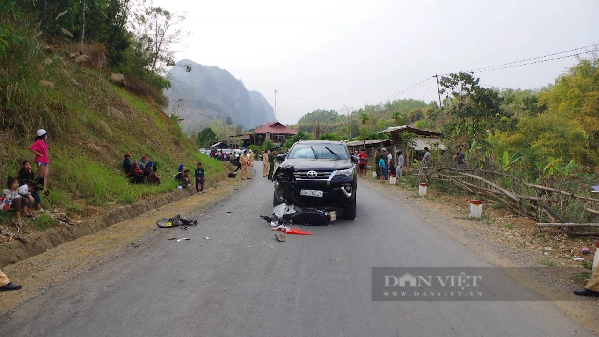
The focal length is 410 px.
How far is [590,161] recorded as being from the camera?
29656 mm

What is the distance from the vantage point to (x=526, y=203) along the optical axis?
29.2 feet

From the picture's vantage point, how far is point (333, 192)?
873 cm

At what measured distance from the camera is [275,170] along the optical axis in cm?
961

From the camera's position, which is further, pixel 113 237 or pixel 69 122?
pixel 69 122

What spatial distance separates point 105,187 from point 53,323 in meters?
6.79

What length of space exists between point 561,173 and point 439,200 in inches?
183

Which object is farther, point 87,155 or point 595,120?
point 595,120

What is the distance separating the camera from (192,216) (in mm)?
9828

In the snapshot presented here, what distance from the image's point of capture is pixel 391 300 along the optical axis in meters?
4.41

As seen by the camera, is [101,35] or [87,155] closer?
[87,155]

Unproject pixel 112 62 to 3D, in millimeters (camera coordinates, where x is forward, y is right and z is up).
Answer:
(24141, -11000, 6264)

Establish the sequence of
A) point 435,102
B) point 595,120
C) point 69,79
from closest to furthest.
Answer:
1. point 69,79
2. point 595,120
3. point 435,102

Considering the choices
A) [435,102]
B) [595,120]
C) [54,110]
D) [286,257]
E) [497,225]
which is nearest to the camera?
[286,257]

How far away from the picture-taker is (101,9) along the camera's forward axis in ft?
66.0

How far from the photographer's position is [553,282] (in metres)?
5.19

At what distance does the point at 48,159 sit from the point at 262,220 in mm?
4996

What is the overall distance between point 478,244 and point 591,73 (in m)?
31.6

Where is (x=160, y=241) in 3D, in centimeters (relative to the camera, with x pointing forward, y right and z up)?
(712, -242, -127)

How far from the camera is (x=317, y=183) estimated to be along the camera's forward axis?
8.79m

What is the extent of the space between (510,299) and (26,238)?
22.3ft

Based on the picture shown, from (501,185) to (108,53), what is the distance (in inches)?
853

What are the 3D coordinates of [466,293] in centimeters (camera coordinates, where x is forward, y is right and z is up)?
(470, 192, -143)
